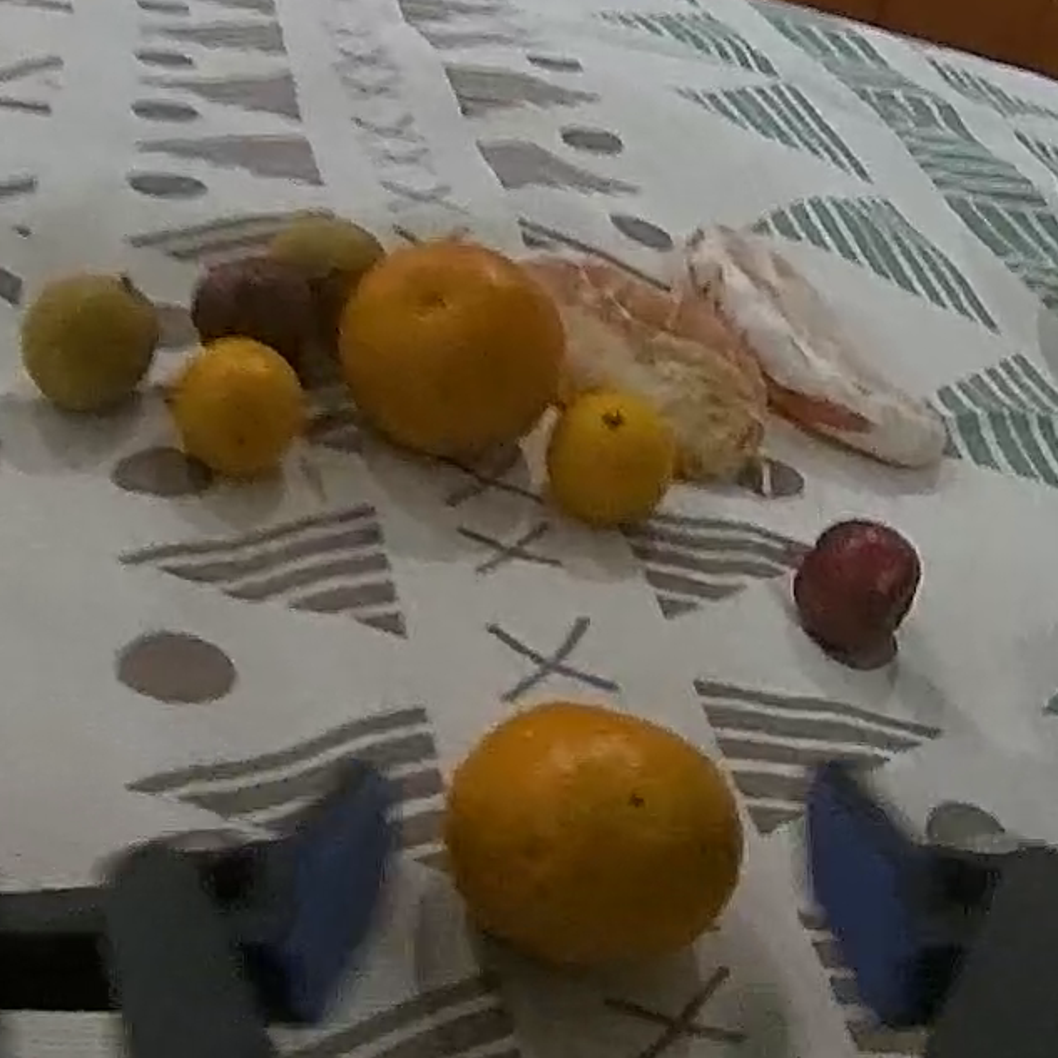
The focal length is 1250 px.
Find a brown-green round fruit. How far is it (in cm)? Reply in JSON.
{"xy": [92, 331], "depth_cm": 21.2}
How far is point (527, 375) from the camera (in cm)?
23.1
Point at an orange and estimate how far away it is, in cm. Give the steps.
Location: (594, 836)
Opposite edges: (445, 834), (741, 834)
Size in the image = 741 - 445 = 296 px
Physical size ≈ 3.8 cm
Distance from the camera = focal length · physical size / size in the image = 1250 · 3.8 / 296 = 16.0 cm
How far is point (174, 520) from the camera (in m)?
0.208
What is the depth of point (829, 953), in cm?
17.5
